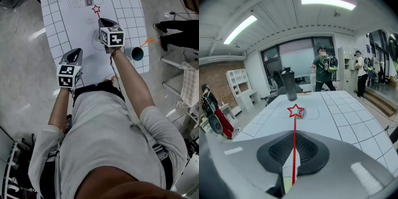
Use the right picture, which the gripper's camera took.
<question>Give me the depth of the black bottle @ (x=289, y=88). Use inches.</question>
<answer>15 inches from the camera.</answer>
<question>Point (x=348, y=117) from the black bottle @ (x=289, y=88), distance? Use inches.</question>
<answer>roughly 14 inches</answer>
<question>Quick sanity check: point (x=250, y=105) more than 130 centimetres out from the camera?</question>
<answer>yes</answer>
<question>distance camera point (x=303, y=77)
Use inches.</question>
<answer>The depth is 113 inches.</answer>
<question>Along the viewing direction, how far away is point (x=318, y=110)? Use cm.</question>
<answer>I'd estimate 27 centimetres.</answer>
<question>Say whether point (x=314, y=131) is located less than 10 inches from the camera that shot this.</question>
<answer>yes</answer>
